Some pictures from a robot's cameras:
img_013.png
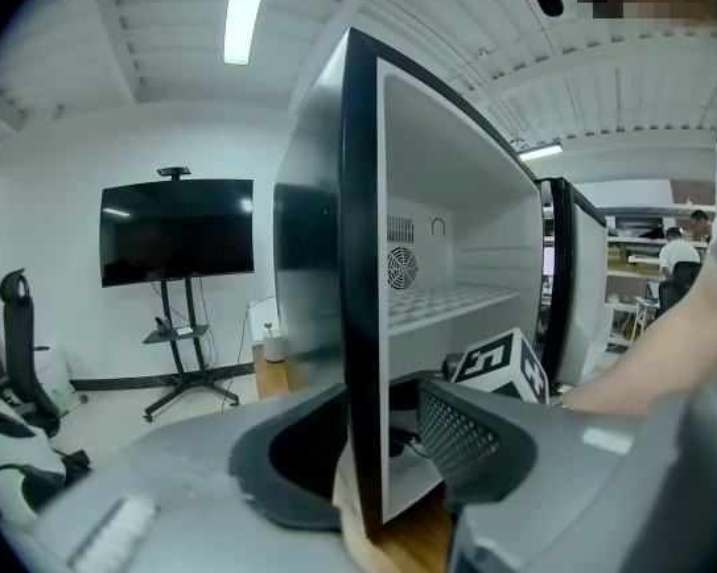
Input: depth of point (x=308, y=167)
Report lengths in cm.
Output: Measured from the camera, point (x=308, y=167) is 14.1cm away.
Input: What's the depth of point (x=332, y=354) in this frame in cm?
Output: The camera depth at point (x=332, y=354) is 12.6cm.
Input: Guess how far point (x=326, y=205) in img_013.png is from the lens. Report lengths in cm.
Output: The distance from the camera to point (x=326, y=205) in img_013.png is 11.8cm.
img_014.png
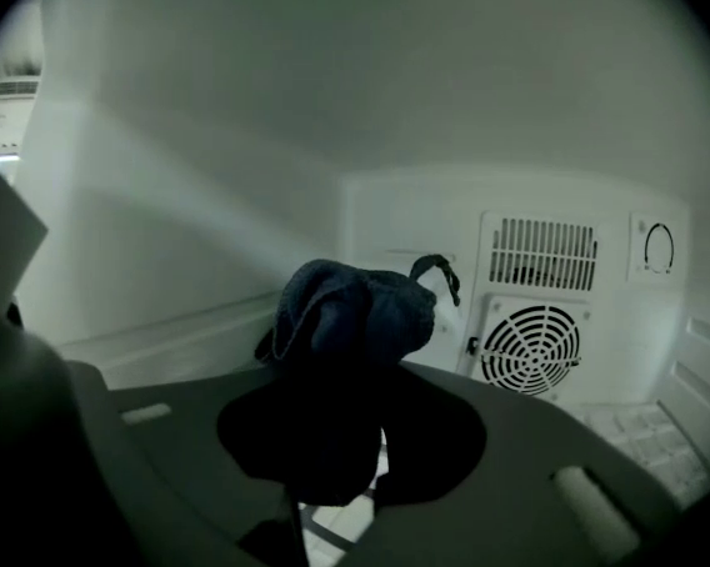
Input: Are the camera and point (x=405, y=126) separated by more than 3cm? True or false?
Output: True.
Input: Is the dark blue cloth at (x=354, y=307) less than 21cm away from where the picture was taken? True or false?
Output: True.
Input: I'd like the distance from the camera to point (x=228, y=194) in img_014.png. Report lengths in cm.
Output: The camera's distance to point (x=228, y=194) in img_014.png comes out to 7.7cm.
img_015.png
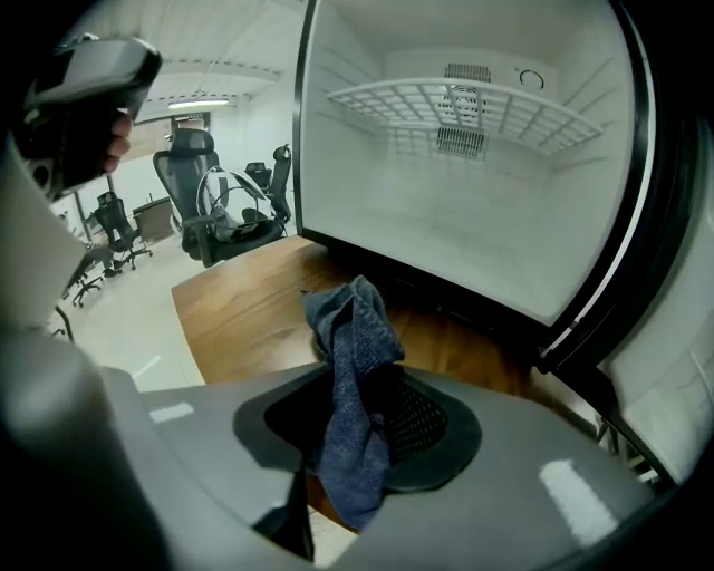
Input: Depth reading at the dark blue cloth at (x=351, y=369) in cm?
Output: In camera coordinates, the dark blue cloth at (x=351, y=369) has a depth of 8.0cm.
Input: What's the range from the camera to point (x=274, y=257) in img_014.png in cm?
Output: The z-distance from the camera to point (x=274, y=257) in img_014.png is 11.2cm.
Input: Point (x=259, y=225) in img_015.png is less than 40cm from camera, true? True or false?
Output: False.
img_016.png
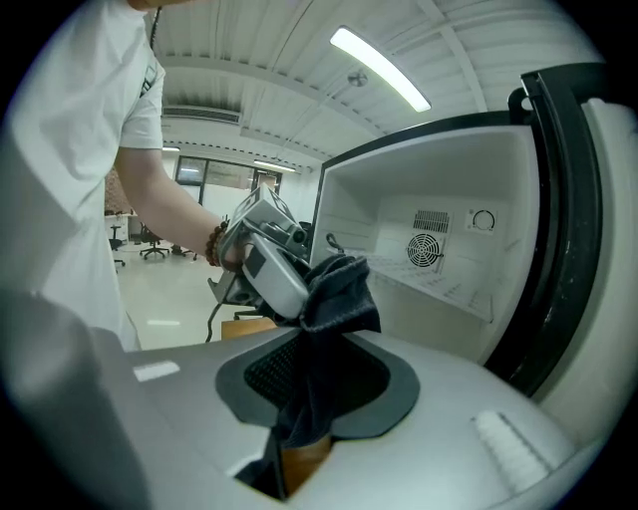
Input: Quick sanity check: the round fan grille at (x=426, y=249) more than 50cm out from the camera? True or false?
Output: False.
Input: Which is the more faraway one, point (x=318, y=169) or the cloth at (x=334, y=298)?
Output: Of the two, point (x=318, y=169) and the cloth at (x=334, y=298), the farther is point (x=318, y=169).
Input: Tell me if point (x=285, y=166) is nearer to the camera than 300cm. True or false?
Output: False.
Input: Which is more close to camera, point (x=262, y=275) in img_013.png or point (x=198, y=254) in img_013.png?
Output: Of point (x=262, y=275) in img_013.png and point (x=198, y=254) in img_013.png, the camera is closer to point (x=198, y=254) in img_013.png.
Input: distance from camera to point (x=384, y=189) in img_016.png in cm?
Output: From where the picture was taken, point (x=384, y=189) in img_016.png is about 37.4cm away.
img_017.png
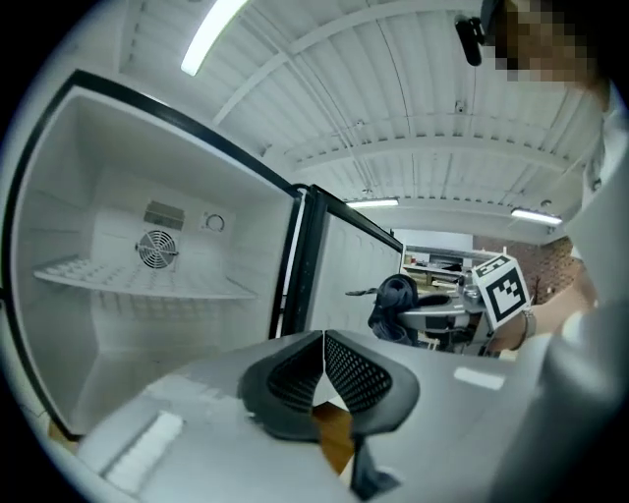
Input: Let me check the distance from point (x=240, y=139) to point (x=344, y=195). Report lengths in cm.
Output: Straight-line distance, point (x=240, y=139) to point (x=344, y=195): 240.9cm.
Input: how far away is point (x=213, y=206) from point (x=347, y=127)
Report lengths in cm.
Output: The 3D distance between point (x=347, y=127) and point (x=213, y=206) comes to 206.7cm.
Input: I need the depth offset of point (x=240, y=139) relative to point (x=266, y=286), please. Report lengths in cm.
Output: Taking point (x=266, y=286) as the reference, point (x=240, y=139) is farther away by 154.5cm.
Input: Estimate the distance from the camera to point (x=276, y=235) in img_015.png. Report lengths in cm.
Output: The estimated depth of point (x=276, y=235) in img_015.png from the camera is 101.8cm.
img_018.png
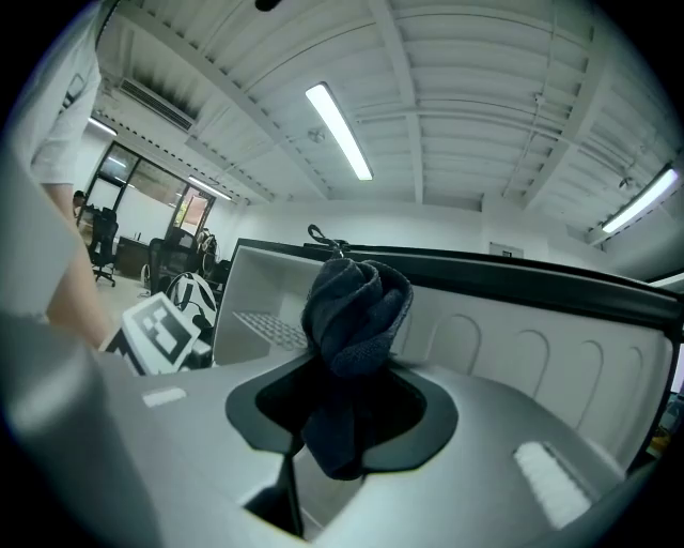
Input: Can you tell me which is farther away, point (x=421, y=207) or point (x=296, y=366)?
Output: Of point (x=421, y=207) and point (x=296, y=366), the camera is farther from point (x=421, y=207).
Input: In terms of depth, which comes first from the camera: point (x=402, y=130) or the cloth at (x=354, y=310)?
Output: Between point (x=402, y=130) and the cloth at (x=354, y=310), the one more in the foreground is the cloth at (x=354, y=310).
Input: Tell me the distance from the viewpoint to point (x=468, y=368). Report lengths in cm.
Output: The image puts point (x=468, y=368) at a depth of 9.4cm.
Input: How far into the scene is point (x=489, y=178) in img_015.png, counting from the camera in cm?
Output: The image puts point (x=489, y=178) in img_015.png at a depth of 24.1cm.
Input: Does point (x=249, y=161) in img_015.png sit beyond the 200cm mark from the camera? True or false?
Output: True.
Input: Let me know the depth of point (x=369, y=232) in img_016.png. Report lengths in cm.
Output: The depth of point (x=369, y=232) in img_016.png is 45.8cm.
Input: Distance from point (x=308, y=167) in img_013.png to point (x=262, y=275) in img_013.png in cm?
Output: In the real scene, point (x=262, y=275) in img_013.png and point (x=308, y=167) in img_013.png are separated by 185.0cm, point to point.
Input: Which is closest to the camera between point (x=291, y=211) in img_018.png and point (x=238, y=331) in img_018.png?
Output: Out of point (x=291, y=211) in img_018.png and point (x=238, y=331) in img_018.png, closest to the camera is point (x=238, y=331) in img_018.png.
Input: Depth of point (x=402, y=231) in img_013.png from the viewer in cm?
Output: In camera coordinates, point (x=402, y=231) in img_013.png has a depth of 37.6cm.
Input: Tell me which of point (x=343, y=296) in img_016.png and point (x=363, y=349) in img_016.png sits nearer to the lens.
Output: Looking at point (x=343, y=296) in img_016.png and point (x=363, y=349) in img_016.png, what sits nearer the lens is point (x=363, y=349) in img_016.png.
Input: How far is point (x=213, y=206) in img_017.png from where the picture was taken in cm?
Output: The camera is separated from point (x=213, y=206) in img_017.png by 31.9cm.
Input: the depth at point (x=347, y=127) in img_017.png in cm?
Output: In camera coordinates, point (x=347, y=127) in img_017.png has a depth of 154.7cm.
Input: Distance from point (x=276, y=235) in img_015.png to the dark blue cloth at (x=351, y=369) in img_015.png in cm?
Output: As the crow flies, the dark blue cloth at (x=351, y=369) in img_015.png to point (x=276, y=235) in img_015.png is 113.9cm.
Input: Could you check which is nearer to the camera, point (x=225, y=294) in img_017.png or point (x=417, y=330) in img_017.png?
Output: Comparing how far point (x=225, y=294) in img_017.png and point (x=417, y=330) in img_017.png are from the camera, the nearer is point (x=417, y=330) in img_017.png.
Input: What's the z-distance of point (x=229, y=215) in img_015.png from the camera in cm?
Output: Relative to the camera, point (x=229, y=215) in img_015.png sits at a depth of 65.1cm.
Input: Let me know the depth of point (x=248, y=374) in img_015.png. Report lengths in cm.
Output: From where the picture was taken, point (x=248, y=374) in img_015.png is about 12.0cm away.
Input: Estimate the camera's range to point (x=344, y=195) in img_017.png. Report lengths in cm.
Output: From the lens, point (x=344, y=195) in img_017.png is about 331.9cm away.
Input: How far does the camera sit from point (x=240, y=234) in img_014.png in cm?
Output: The distance from the camera to point (x=240, y=234) in img_014.png is 8.8cm.
